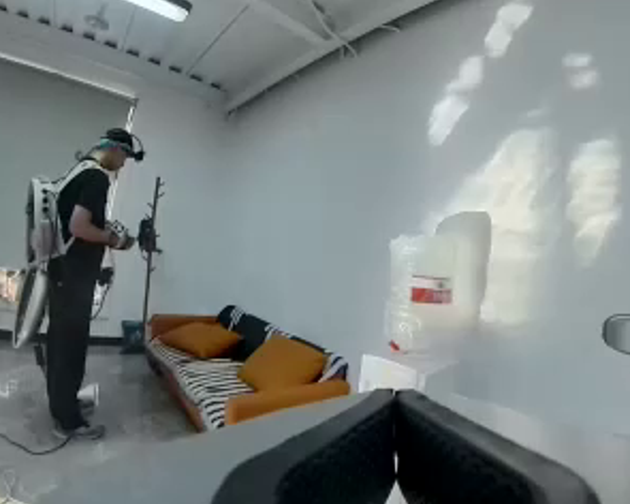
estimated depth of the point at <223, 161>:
3.75 meters
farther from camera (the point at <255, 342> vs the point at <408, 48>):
The point at <255, 342>
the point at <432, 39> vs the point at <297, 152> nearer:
The point at <432, 39>
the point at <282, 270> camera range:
2.43 meters
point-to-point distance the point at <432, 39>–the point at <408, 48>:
0.17 meters
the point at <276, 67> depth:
2.79 meters
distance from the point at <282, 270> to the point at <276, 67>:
1.88 meters
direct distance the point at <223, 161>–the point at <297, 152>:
1.62 meters
